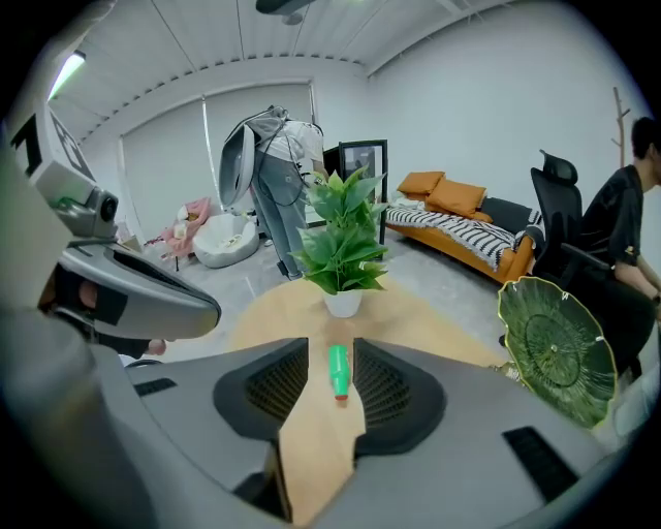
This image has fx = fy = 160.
Depth-wise, which is further back, point (463, 206) or the potted plant near (341, 248)?
=> point (463, 206)
Depth-wise, which is further back, point (343, 262) or point (286, 185)?
=> point (286, 185)
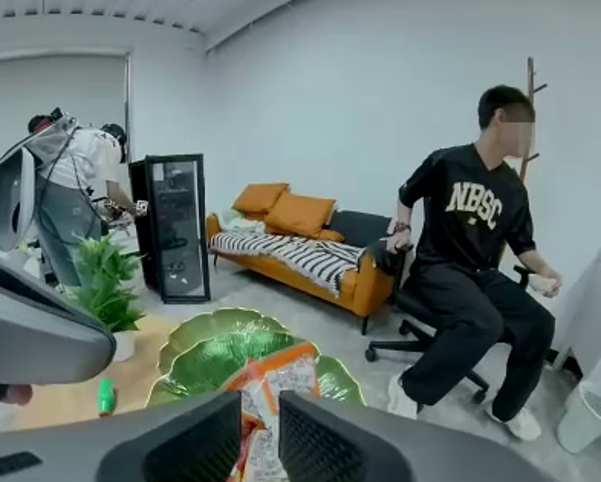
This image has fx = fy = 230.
Depth-wise, which is further back, point (277, 110) or the green leaf container near (216, 341)?
=> point (277, 110)
Depth-wise, which is further back, point (80, 184) or point (393, 314)?
=> point (393, 314)
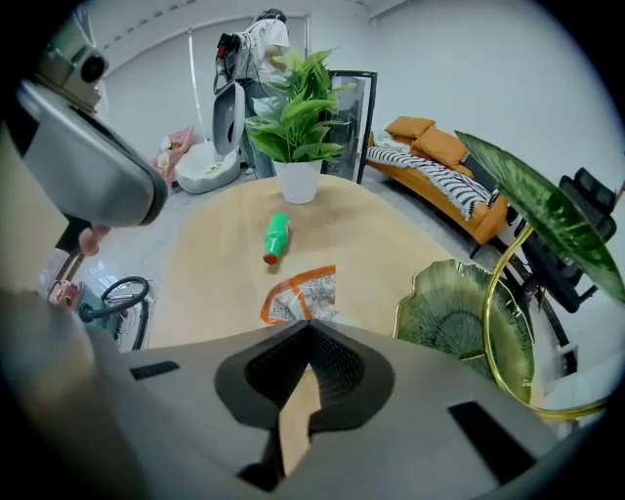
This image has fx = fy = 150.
Depth-wise, which is further back, point (269, 173) or the round wooden table near (210, 265)?
=> point (269, 173)
Depth-wise, which is further back, point (315, 248) or the crumpled orange-and-white snack packet near (298, 294)?
=> point (315, 248)
